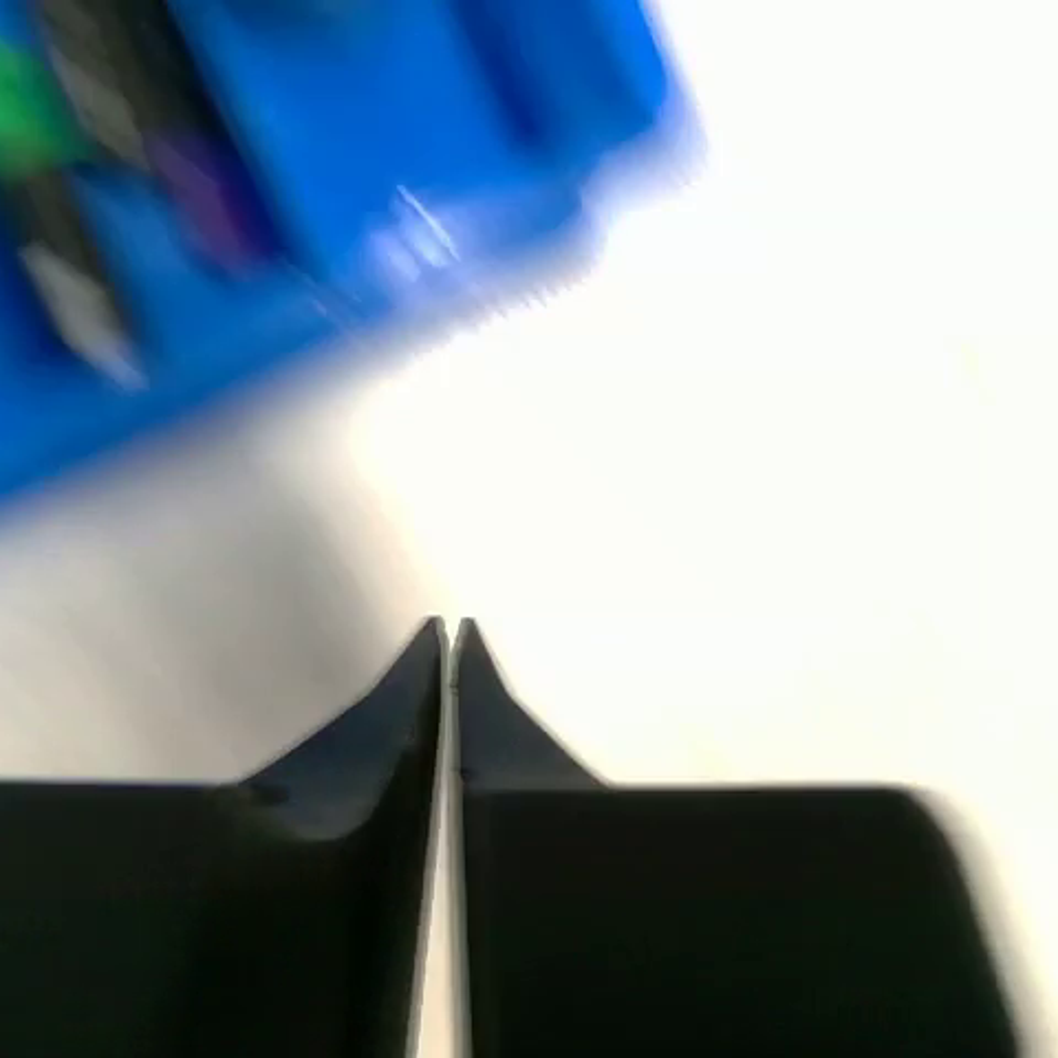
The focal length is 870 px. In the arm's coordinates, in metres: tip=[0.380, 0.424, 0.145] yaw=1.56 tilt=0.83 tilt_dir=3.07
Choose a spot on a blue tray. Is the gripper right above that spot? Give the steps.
Blue tray: pixel (424, 137)
Going straight down, the gripper lands at: (437, 569)
Error right in the image ≈ -0.005 m
Error up in the image ≈ 0.131 m
Image right, in the arm's axes = (cos(yaw), sin(yaw)) = (cos(1.56), sin(1.56)) = (0.011, 1.000)
Image up, in the arm's axes = (-sin(yaw), cos(yaw)) = (-1.000, 0.011)
Move = error right × image right + error up × image up = -0.005 × (0.011, 1.000) + 0.131 × (-1.000, 0.011) = (-0.131, -0.004) m
Goal = tip + move = (0.380, 0.424) + (-0.131, -0.004) = (0.249, 0.420) m
Distance to move = √((-0.131)² + (-0.004)²) = 0.131 m
Lined up (within 0.02 m)? 0.131 ≥ 0.02, so no
